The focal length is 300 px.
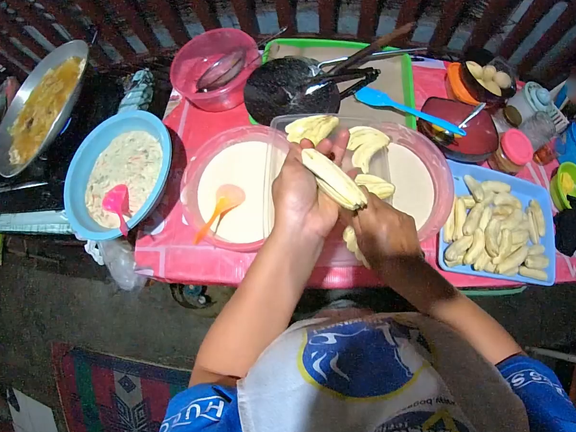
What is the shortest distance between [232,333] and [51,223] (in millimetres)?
752

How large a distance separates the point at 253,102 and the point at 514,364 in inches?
26.67

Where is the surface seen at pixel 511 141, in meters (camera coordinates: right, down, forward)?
(0.480, -0.175, 0.491)

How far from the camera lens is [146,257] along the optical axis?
57.4cm

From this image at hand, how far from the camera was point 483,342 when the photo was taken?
264mm

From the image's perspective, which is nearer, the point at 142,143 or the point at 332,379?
the point at 332,379

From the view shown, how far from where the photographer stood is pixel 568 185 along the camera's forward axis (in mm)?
519

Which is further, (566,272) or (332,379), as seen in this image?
(566,272)

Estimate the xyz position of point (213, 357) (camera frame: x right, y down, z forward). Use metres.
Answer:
(-0.086, 0.156, 0.295)

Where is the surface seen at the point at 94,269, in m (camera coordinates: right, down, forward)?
(-1.082, 0.275, 1.361)

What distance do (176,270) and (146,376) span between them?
1.13 m

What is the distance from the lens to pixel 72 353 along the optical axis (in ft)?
4.24

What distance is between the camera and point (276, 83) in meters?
0.64

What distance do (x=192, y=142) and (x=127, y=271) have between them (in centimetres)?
33.7

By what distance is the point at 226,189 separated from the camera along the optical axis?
56.4 centimetres

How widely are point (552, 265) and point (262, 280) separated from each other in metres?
0.65

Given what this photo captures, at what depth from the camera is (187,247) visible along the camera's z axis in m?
0.58

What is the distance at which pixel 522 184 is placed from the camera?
1.794 ft

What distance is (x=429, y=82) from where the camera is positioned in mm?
640

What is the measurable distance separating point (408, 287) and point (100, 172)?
69.4cm
